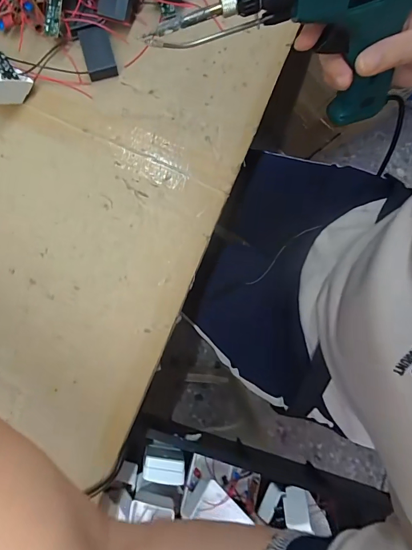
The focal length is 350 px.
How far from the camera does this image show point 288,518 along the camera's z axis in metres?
0.53

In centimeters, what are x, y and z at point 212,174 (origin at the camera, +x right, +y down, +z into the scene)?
(0.5, -9.9, 32.8)

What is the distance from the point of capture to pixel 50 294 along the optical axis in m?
0.30

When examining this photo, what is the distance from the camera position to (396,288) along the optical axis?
277 millimetres

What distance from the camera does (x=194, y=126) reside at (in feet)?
1.07

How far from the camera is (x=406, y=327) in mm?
257

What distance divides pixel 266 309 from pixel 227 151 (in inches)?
9.60

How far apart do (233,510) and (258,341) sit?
0.21m

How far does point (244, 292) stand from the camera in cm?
51.3

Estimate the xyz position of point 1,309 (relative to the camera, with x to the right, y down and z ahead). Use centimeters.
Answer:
(-18.3, 2.9, 29.9)

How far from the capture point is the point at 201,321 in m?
0.53

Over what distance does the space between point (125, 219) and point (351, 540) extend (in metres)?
0.25

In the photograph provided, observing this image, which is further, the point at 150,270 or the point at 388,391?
the point at 150,270

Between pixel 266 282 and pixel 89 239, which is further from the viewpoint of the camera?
pixel 266 282

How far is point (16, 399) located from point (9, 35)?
34.7cm

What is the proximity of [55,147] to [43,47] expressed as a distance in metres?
0.11

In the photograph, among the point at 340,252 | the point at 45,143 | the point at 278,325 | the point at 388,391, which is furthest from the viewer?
the point at 278,325

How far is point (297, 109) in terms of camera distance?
940mm

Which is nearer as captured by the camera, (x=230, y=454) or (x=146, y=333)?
(x=146, y=333)

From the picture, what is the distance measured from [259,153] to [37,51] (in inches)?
14.19

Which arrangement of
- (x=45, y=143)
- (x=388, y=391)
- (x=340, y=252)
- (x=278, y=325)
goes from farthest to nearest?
1. (x=278, y=325)
2. (x=340, y=252)
3. (x=45, y=143)
4. (x=388, y=391)

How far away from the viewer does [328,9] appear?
0.700 feet

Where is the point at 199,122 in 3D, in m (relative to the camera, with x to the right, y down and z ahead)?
(-0.007, -0.153, 0.327)
